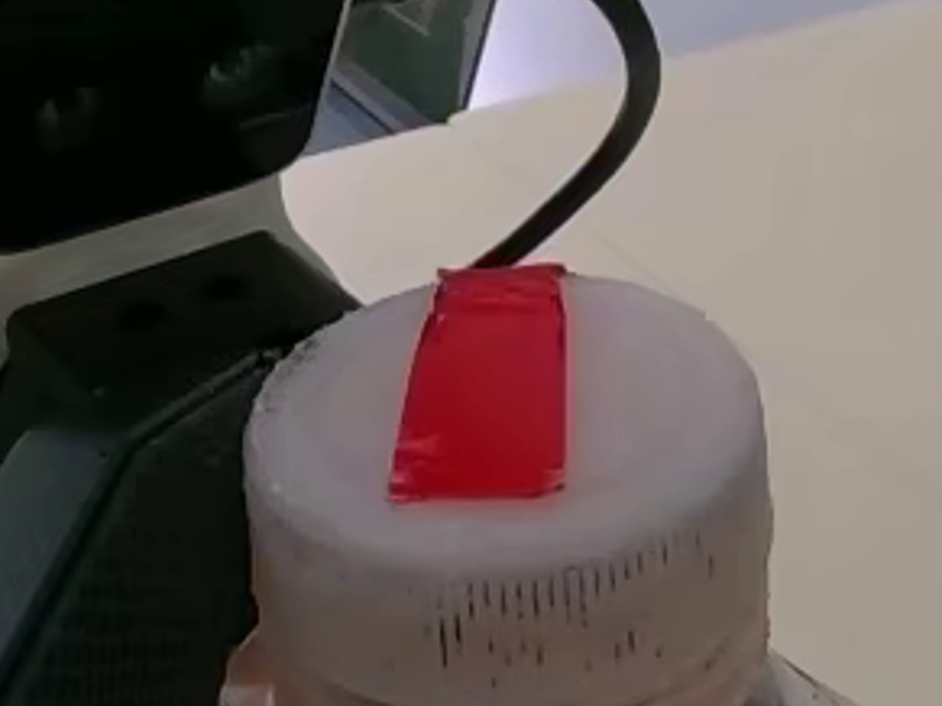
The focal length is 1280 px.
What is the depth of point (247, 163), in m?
0.157
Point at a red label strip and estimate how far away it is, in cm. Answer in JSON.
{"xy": [483, 412], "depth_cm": 9.1}
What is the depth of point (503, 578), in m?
0.084
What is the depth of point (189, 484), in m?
0.080
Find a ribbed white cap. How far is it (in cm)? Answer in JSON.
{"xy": [483, 655], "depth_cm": 8.5}
